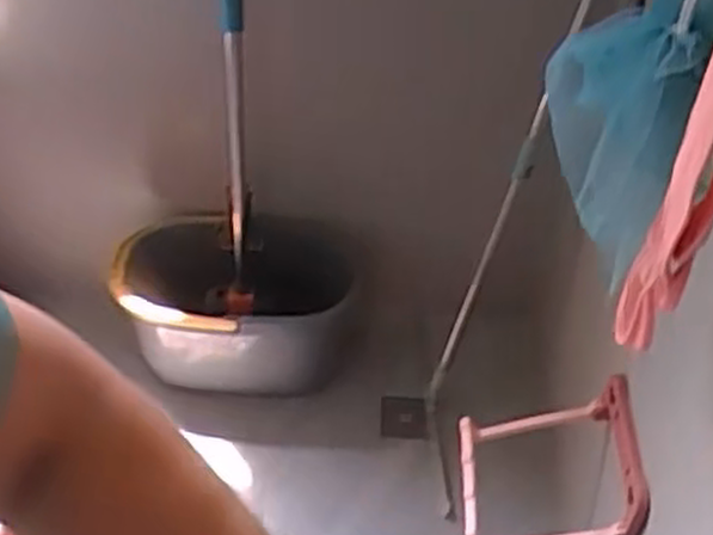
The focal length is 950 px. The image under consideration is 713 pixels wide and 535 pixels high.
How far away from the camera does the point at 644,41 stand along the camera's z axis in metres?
0.815

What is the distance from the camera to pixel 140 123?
5.354 feet

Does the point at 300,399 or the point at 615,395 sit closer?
the point at 615,395

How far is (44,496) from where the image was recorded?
402 millimetres

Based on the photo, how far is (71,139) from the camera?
1676 mm

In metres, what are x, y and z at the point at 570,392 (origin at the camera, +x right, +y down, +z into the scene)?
(0.370, 0.216, 1.626)

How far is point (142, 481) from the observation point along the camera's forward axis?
398mm

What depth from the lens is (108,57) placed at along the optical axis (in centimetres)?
158.5

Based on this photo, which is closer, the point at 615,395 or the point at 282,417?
the point at 615,395

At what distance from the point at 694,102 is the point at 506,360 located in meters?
0.958

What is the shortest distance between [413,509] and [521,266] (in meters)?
0.451

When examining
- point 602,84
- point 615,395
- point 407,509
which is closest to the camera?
point 602,84

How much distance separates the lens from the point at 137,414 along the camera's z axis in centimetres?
40.1

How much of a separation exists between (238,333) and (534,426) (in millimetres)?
521

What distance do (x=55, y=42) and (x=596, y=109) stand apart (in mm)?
1047

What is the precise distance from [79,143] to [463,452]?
34.09 inches

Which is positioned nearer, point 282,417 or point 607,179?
point 607,179

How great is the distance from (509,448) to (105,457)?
104.9 cm

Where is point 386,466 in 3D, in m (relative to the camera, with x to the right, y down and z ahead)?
(0.053, 0.352, 1.662)

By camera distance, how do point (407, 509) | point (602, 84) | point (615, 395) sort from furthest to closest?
point (407, 509) > point (615, 395) > point (602, 84)

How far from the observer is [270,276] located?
162.5cm

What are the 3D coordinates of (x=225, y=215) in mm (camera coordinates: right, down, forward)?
(-225, -88, 1647)

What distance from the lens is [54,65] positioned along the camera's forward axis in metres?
1.604
